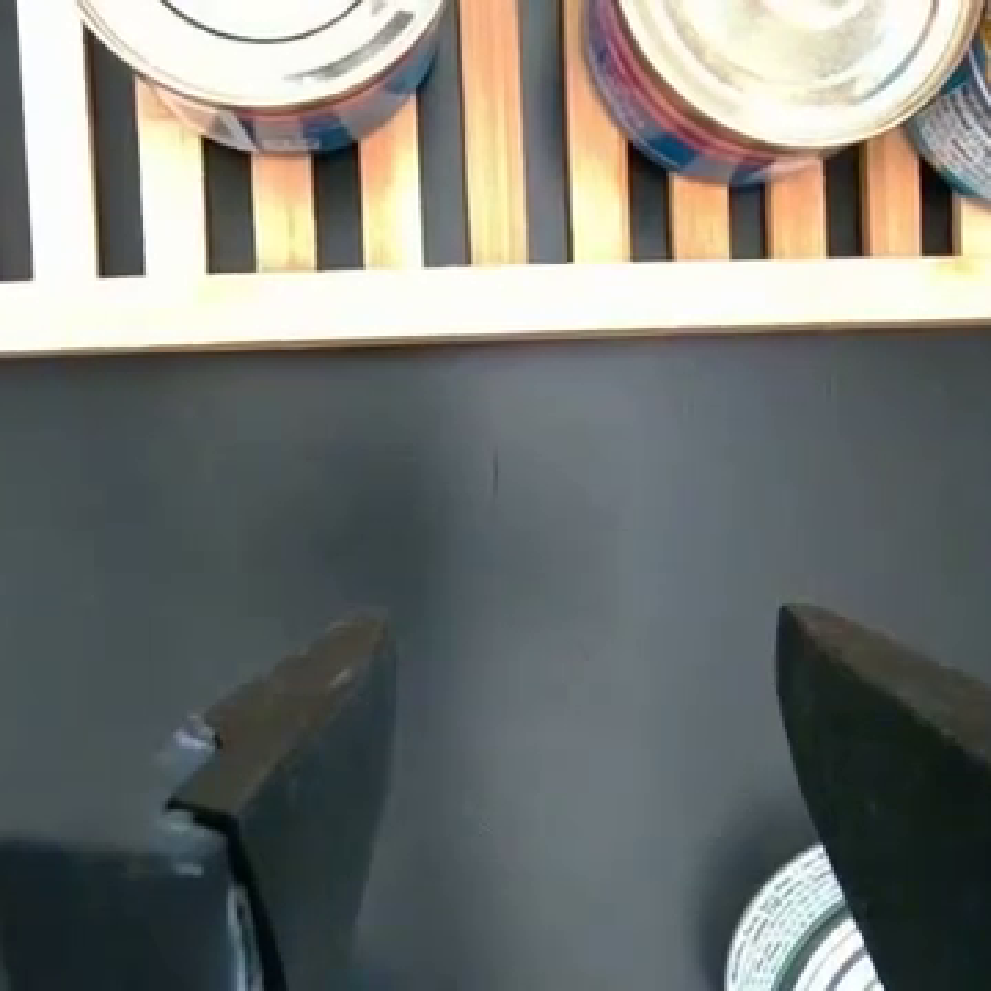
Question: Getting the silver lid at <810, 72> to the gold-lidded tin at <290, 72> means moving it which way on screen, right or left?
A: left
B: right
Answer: A: left

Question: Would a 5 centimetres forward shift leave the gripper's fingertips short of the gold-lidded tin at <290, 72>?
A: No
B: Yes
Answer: B: Yes

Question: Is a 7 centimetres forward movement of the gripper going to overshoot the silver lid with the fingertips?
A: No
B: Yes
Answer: A: No

